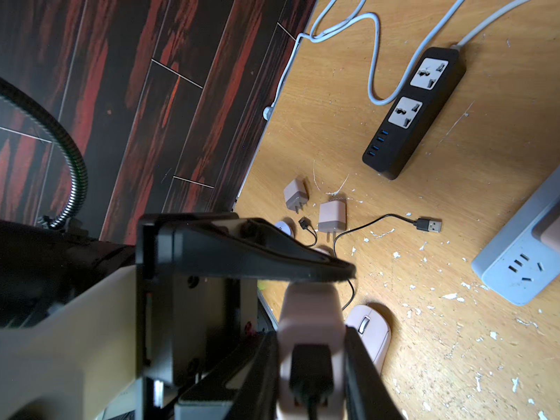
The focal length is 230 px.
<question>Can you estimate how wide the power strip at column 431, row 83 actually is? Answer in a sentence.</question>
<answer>The real width of the power strip at column 431, row 83 is roughly 0.054m.</answer>
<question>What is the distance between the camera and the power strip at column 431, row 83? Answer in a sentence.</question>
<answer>Relative to the camera, the power strip at column 431, row 83 sits at a depth of 0.291m.</answer>
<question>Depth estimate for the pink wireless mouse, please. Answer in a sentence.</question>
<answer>In this image, the depth of the pink wireless mouse is roughly 0.299m.</answer>
